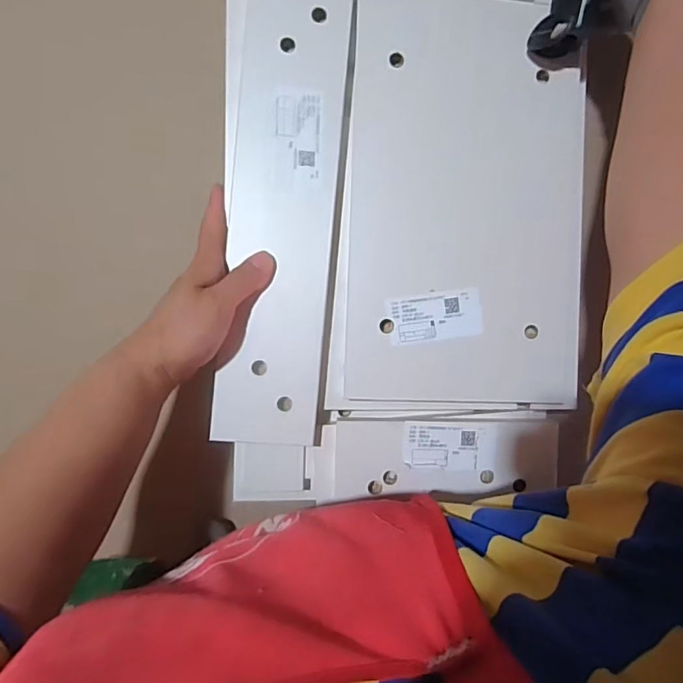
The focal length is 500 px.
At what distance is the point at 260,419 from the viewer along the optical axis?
416mm

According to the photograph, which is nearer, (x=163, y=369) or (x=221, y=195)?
(x=163, y=369)

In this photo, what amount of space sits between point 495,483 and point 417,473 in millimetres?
68

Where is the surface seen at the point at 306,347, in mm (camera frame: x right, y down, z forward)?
(-24, 5, 415)

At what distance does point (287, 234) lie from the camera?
1.351 feet

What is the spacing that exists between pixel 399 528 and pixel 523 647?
104 millimetres

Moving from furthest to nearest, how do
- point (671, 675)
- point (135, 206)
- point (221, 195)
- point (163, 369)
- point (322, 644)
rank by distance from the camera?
point (135, 206) > point (221, 195) > point (163, 369) > point (322, 644) > point (671, 675)

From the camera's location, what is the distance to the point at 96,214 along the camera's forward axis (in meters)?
0.622

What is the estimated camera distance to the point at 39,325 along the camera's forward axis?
58.9cm

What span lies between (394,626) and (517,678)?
59 millimetres

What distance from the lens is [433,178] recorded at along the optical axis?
41.3 centimetres

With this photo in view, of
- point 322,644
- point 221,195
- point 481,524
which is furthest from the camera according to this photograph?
point 221,195

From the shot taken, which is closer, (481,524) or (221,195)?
(481,524)

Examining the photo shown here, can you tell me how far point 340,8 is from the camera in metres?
0.407

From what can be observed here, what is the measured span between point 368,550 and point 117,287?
493 mm

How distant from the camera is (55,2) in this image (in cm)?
55.6

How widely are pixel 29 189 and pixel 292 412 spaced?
0.381m

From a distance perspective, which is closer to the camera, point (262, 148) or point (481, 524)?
point (481, 524)

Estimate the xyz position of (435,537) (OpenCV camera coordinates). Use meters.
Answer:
(0.053, 0.107, 0.270)

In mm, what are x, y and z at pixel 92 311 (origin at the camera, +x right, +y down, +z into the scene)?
(-273, -32, 626)

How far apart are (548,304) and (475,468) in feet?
0.496

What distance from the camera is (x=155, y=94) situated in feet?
2.065

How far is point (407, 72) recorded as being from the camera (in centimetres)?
40.6
